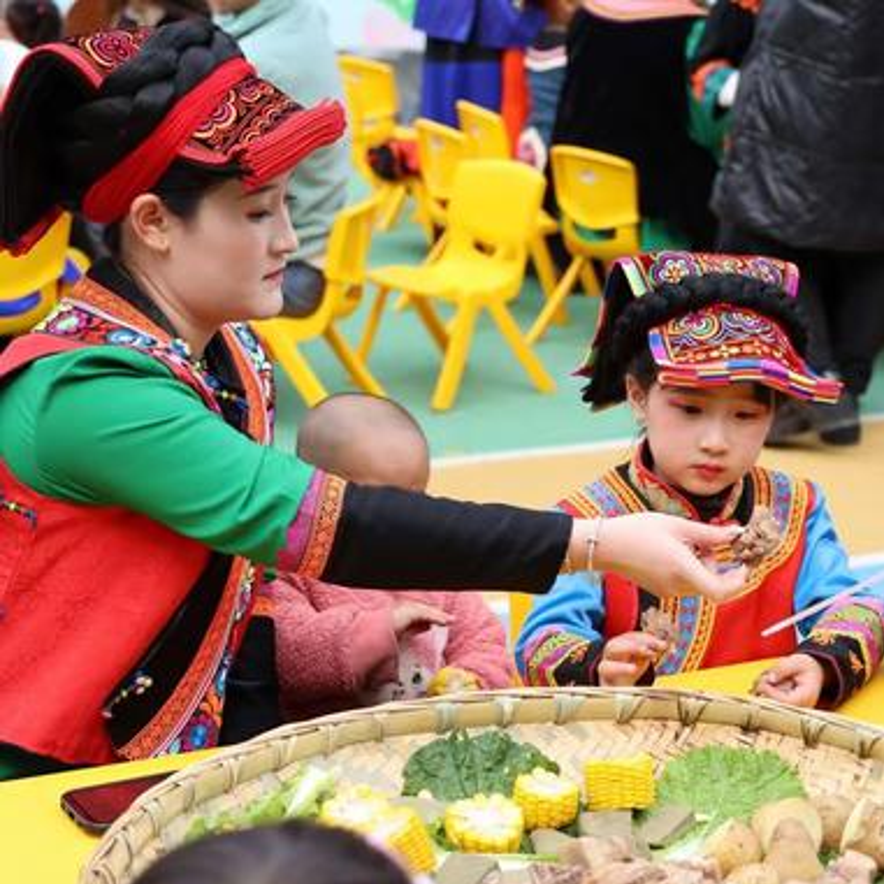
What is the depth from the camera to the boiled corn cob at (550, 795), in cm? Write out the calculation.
Edge pixels: (512, 797), (580, 797)
Real size across the view ≈ 6.6 cm
Apparent size = 580 - 512 = 68 px
Focal length ≈ 1680 px
Depth = focal length · real size / apparent size = 1680 · 6.6 / 68 = 163.1 cm
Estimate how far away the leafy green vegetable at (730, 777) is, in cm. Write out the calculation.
Edge pixels: (658, 784), (802, 784)
Real size across the view ≈ 14.8 cm
Apparent size = 802 - 658 = 144 px
Depth = focal length · real size / apparent size = 1680 · 14.8 / 144 = 172.7 cm
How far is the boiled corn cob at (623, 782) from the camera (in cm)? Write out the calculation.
Edge pixels: (582, 782), (656, 782)
Real size across the view ≈ 7.4 cm
Apparent size = 656 - 582 = 74 px
Depth = focal length · real size / apparent size = 1680 · 7.4 / 74 = 168.0 cm
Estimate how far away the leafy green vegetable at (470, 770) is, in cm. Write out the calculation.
Edge pixels: (402, 785), (558, 766)
Real size across the view ≈ 16.0 cm
Apparent size = √((558 - 402)² + (785 - 766)²) = 157 px
Depth = focal length · real size / apparent size = 1680 · 16.0 / 157 = 171.2 cm
